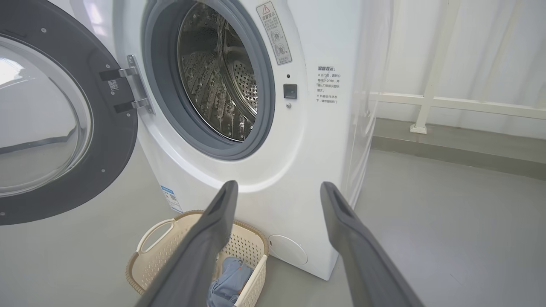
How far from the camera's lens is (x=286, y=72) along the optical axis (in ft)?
1.024

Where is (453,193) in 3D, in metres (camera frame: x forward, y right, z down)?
(0.763, 0.676, 0.087)

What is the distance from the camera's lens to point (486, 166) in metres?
0.859

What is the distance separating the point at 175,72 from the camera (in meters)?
0.515

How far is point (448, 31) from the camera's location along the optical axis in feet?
2.687

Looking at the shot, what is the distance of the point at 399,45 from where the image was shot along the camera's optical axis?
97.4 cm

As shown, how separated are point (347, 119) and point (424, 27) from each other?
1.003m

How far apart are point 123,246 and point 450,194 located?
1162 mm

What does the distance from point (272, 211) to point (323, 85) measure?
0.937ft

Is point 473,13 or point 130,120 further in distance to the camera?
point 473,13

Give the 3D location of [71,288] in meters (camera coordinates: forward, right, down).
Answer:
(0.560, -0.563, 0.332)

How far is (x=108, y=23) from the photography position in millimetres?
423

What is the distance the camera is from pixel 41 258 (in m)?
0.650

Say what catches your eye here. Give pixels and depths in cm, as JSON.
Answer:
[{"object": "machine", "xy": [315, 149], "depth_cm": 33.1}, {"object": "white railing", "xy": [448, 102], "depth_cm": 93.2}, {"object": "basket", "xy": [136, 264], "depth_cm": 46.9}]

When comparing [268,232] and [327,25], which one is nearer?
[327,25]

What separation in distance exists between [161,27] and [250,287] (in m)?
0.536

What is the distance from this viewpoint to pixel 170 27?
430 millimetres

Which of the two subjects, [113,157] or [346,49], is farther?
[113,157]
